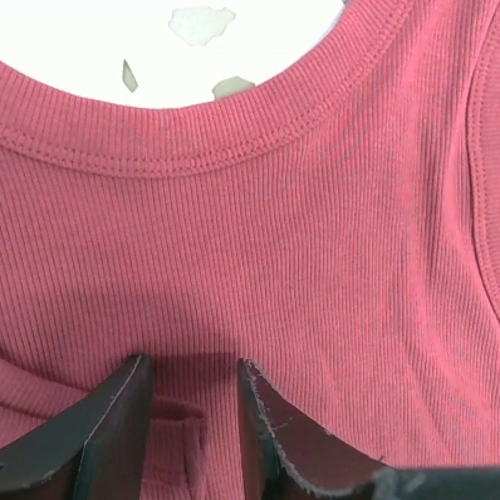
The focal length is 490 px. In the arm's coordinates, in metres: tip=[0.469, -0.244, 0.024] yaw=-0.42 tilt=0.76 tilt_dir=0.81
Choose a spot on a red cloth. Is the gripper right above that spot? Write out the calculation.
Red cloth: at (16, 235)
Spot straight below the gripper: (186, 361)
Offset right in the picture: about -0.048 m
Offset up in the picture: about 0.040 m
Picture right, in the arm's axes = (cos(yaw), sin(yaw)) = (cos(-0.42), sin(-0.42)) = (0.913, -0.408)
Picture up, in the arm's axes = (-sin(yaw), cos(yaw)) = (0.408, 0.913)
Move = offset right * picture right + offset up * picture up = -0.048 * (0.913, -0.408) + 0.040 * (0.408, 0.913) = (-0.028, 0.056) m
Target = tip + move = (0.469, -0.244) + (-0.028, 0.056) = (0.441, -0.188) m
Distance to move = sqrt((-0.028)^2 + 0.056^2) = 0.063 m
Lined up (within 0.02 m)? 0.063 >= 0.02, so no
